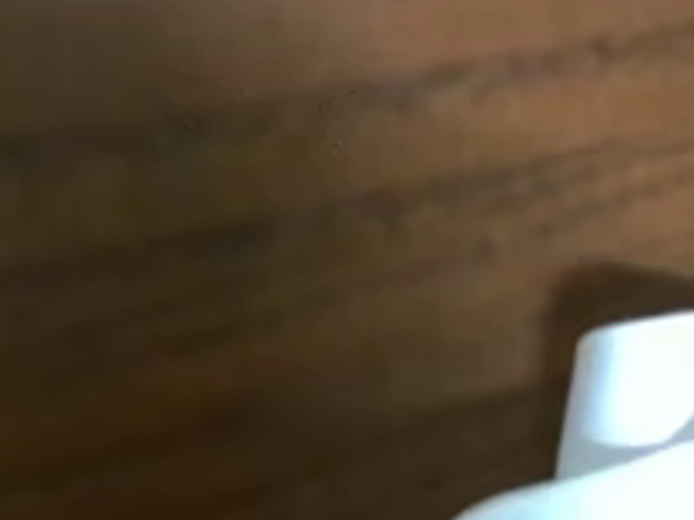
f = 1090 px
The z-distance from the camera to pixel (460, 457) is 104 millimetres.
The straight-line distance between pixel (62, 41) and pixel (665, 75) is 61 millimetres.
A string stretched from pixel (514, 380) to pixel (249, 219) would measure 30 millimetres.
